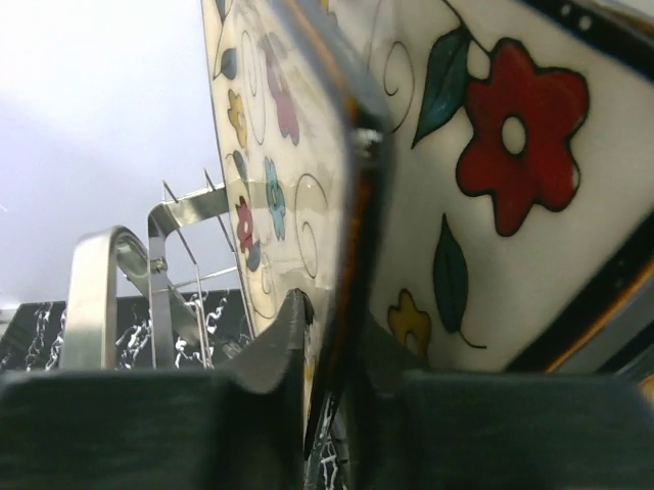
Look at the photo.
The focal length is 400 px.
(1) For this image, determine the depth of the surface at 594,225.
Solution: 6.7cm
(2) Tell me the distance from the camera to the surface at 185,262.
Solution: 64.6cm
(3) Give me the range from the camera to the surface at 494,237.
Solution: 9.5cm
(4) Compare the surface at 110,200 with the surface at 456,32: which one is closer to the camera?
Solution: the surface at 456,32
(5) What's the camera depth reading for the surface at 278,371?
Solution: 7.6cm
